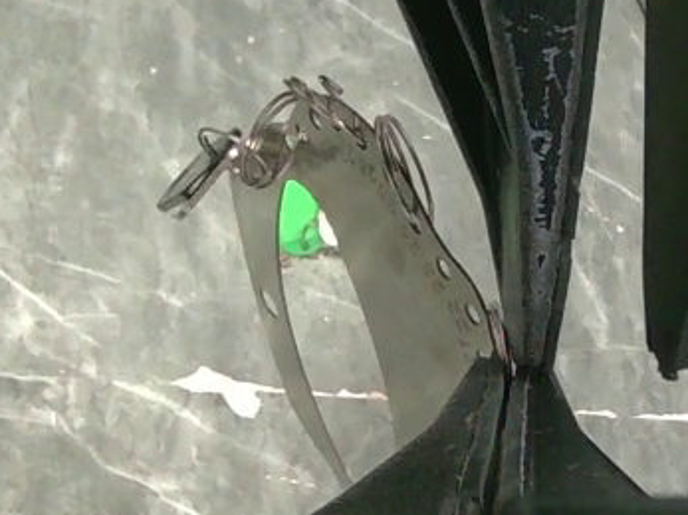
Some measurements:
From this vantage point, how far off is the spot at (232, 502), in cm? 34.5cm
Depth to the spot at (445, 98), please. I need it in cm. 14.5cm
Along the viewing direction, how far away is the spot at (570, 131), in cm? 10.6cm
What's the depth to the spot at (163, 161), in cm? 36.5cm
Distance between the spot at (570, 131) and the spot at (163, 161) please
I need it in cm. 27.8cm
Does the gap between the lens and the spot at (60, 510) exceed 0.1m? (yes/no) yes
